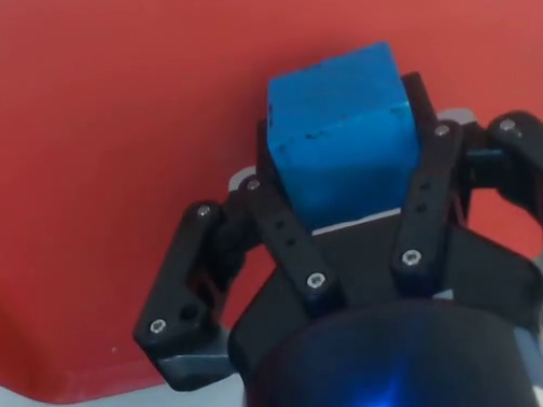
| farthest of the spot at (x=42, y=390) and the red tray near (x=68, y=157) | spot at (x=42, y=390) |
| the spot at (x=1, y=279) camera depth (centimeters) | 36.3 |
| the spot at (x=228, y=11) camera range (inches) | 11.1 |
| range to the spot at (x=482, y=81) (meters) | 0.301 |
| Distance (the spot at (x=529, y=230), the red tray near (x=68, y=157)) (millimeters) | 238 |
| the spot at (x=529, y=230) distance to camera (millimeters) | 347 |
